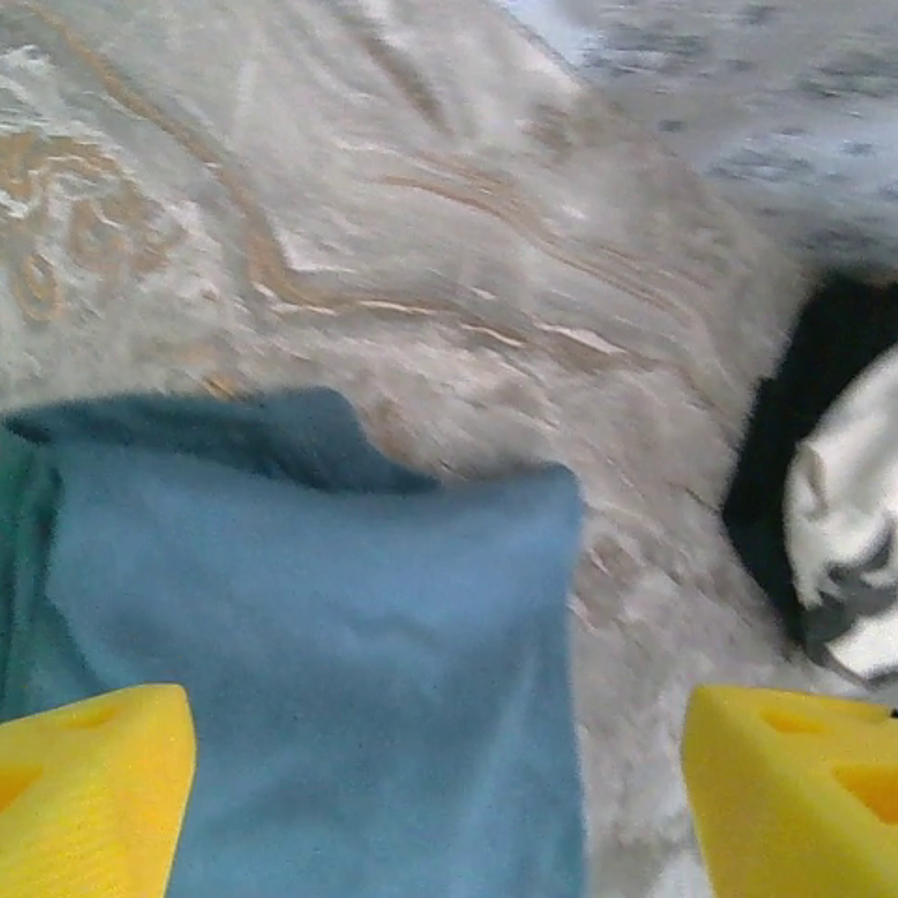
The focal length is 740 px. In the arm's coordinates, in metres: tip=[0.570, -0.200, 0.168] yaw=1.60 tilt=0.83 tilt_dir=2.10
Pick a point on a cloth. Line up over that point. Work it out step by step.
Cloth: pixel (356, 618)
Going straight down, the gripper lands at: (123, 577)
Gap right in the image ≈ 0.070 m
Gap up in the image ≈ -0.026 m
Image right, in the arm's axes = (cos(yaw), sin(yaw)) = (cos(1.60), sin(1.60)) = (-0.029, 1.000)
Image up, in the arm's axes = (-sin(yaw), cos(yaw)) = (-1.000, -0.029)
Move = gap right * image right + gap up * image up = 0.070 * (-0.029, 1.000) + (-0.026) * (-1.000, -0.029) = (0.024, 0.071) m
Target = tip + move = (0.570, -0.200) + (0.024, 0.071) = (0.594, -0.129) m
Length of the move = sqrt(0.024^2 + 0.071^2) = 0.075 m
Lined up before moving (within 0.02 m)? 0.075 >= 0.02, so no
